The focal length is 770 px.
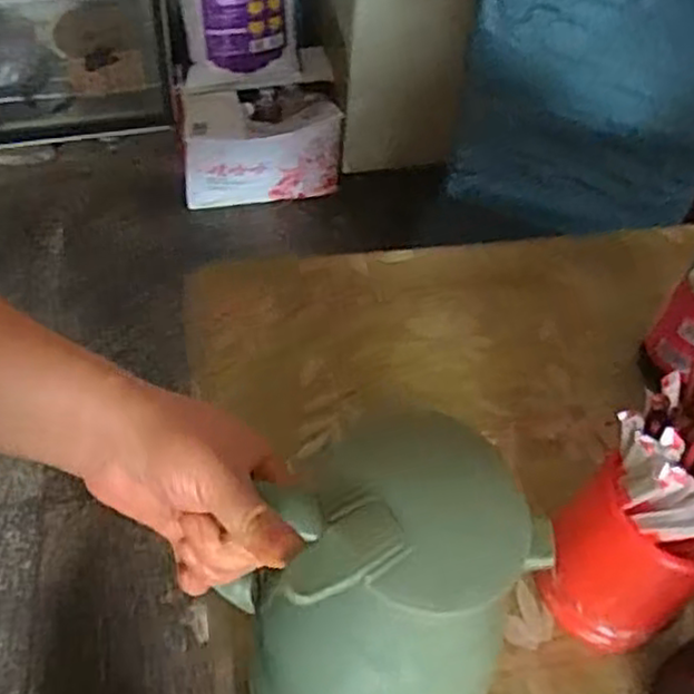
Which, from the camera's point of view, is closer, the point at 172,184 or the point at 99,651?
the point at 99,651

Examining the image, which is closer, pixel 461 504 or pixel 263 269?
pixel 461 504

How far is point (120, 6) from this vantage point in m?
1.622

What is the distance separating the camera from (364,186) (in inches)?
73.90

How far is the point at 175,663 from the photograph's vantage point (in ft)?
4.220

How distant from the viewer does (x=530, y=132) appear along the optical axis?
120.3 cm

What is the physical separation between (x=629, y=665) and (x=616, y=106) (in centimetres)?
79.4

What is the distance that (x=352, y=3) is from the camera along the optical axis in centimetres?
182.1

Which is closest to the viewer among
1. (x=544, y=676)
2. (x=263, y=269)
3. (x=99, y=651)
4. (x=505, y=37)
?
(x=544, y=676)

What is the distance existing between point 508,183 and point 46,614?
3.394 ft

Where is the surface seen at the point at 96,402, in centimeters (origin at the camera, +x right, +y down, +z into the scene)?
(-11.6, 2.5, 35.5)

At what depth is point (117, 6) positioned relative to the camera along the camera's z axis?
1610 mm

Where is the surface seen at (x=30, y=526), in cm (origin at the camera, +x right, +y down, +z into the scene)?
(-55.7, 30.8, 137.1)

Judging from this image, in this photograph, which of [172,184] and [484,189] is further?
[172,184]

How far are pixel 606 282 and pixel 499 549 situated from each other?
1.813 feet

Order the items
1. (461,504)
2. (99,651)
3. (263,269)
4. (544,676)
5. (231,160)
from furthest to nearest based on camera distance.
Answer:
(231,160) > (99,651) > (263,269) > (544,676) > (461,504)

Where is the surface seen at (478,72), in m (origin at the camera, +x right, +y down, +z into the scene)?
(0.205, -0.429, 1.170)

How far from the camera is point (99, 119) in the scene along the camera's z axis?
1756 millimetres

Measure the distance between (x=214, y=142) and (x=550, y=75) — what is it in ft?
2.634

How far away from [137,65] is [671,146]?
118.5 cm

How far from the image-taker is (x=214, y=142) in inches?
65.49

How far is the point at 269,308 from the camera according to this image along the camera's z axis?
765mm

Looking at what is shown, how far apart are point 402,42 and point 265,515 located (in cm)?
163.4
